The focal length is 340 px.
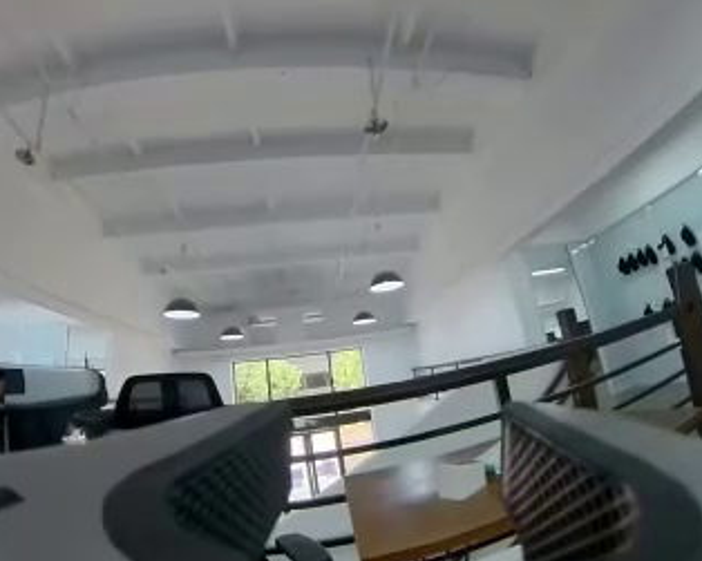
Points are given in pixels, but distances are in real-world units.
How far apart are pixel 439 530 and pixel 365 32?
321.5cm

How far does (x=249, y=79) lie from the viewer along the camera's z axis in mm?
2726

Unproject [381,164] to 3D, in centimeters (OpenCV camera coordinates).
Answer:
(39.9, -158.8, 439.7)

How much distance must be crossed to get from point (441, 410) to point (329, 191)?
136.52 inches

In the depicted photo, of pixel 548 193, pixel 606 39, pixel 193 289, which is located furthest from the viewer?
pixel 193 289

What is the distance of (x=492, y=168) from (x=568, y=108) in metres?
1.436

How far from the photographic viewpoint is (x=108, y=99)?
2.731 metres

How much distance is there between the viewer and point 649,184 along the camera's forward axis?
313.2 centimetres

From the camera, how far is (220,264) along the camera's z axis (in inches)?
238.69

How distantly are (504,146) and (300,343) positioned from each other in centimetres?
562.9

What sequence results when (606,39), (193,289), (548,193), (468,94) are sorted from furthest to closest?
(193,289), (468,94), (548,193), (606,39)

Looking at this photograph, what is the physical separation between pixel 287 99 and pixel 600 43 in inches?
117.27

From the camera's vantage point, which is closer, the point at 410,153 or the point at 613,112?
the point at 613,112

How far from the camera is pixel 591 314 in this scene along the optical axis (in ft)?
13.993

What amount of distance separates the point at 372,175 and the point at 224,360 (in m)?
5.247

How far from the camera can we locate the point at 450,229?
5291mm

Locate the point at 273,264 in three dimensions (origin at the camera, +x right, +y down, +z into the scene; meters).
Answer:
(-1.440, -0.278, 6.251)

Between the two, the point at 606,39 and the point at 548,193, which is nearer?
the point at 606,39

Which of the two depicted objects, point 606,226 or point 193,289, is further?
point 193,289

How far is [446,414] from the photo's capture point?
2821 millimetres

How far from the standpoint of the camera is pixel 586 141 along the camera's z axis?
227.4cm

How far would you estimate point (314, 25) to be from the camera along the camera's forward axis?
233.3 cm

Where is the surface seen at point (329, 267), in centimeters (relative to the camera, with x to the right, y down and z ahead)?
(-44.6, -27.5, 701.9)
